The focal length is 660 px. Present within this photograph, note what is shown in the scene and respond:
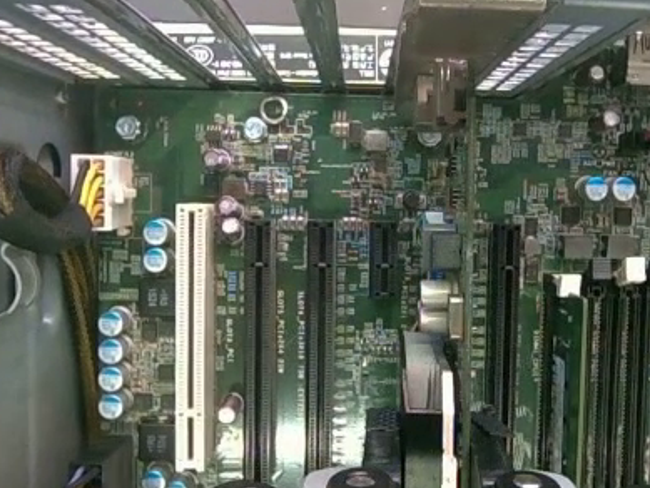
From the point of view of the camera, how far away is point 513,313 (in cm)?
21.9

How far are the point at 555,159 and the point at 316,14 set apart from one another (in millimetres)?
120

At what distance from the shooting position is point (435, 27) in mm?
135

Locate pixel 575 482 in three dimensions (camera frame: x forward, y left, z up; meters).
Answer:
(0.220, -0.087, -0.082)

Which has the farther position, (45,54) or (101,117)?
(101,117)

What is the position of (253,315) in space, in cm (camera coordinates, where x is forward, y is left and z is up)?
(22.6, 2.4, -2.4)

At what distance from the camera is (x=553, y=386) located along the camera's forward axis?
220 mm

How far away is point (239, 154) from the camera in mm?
224

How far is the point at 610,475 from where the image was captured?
0.730ft

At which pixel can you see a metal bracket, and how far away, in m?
[445,25], 0.134 m

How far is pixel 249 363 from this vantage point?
0.745 feet

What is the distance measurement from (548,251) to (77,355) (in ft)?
0.53

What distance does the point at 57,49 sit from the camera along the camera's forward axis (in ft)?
0.56

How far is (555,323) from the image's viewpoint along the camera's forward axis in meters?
0.22

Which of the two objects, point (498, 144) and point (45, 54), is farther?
point (498, 144)

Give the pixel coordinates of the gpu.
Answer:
[425, 401]

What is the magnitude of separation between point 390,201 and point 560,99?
2.69 inches

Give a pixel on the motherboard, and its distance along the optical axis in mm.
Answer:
(319, 151), 223 mm

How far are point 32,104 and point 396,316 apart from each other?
0.424 ft

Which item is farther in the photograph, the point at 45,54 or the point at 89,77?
the point at 89,77
